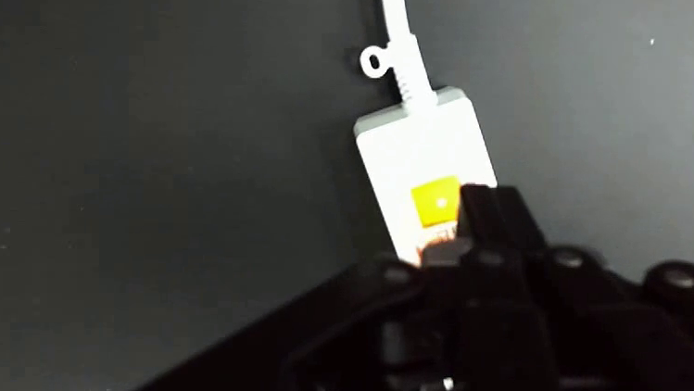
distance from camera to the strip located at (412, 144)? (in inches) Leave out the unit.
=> 11.0
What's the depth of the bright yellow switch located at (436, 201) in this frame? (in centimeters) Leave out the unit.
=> 28.8
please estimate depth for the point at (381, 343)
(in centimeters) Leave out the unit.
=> 11.9
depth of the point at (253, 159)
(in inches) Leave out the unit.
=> 12.4
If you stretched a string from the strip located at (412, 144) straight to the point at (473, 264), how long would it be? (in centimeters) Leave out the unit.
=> 15.8
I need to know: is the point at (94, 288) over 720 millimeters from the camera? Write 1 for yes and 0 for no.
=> 0
